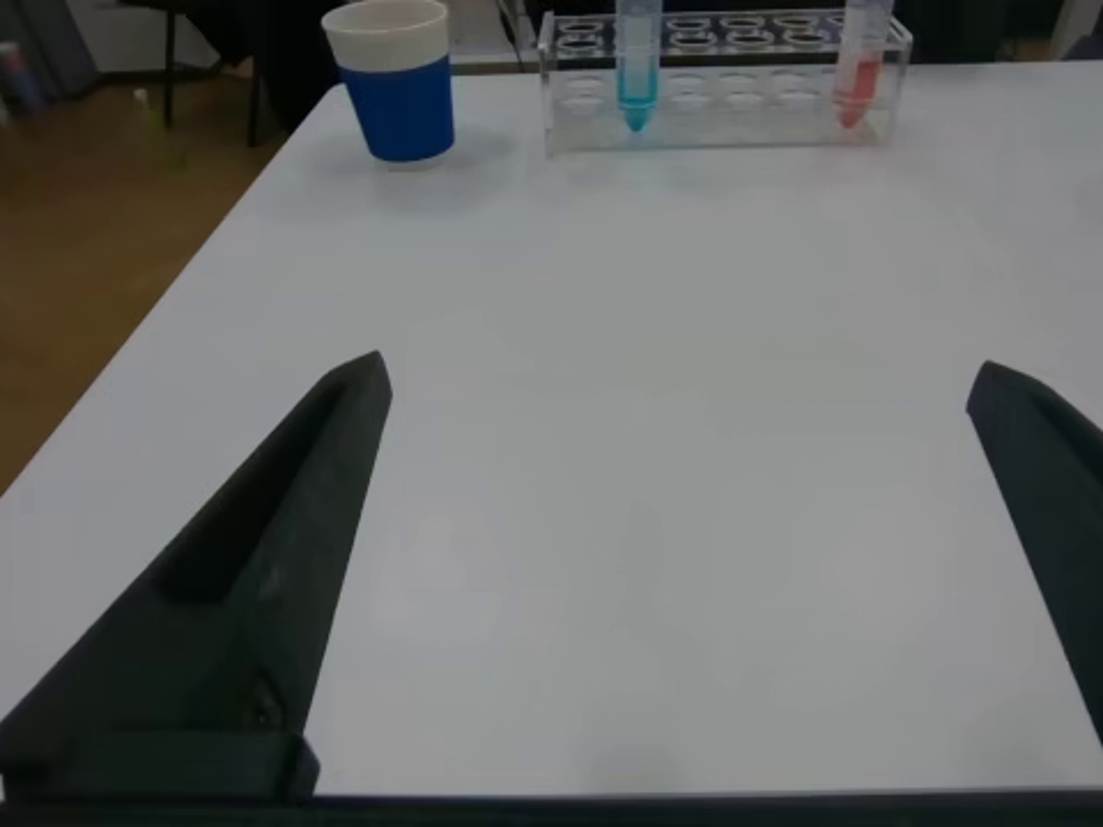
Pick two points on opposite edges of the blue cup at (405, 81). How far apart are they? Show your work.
Actual size ≈ 6.2 cm
Edges: (349, 85), (450, 79)
Apparent size = √((450 - 349)² + (85 - 79)²) = 101 px
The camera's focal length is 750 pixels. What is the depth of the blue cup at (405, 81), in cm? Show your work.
Depth = focal length · actual size / apparent size = 750 · 6.2 / 101 = 46.0 cm
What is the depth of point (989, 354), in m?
0.345
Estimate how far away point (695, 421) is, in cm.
31.9
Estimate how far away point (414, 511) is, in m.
0.286
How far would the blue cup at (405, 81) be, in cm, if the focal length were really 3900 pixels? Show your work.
Depth = focal length · actual size / apparent size = 3900 · 6.2 / 101 = 239.4 cm
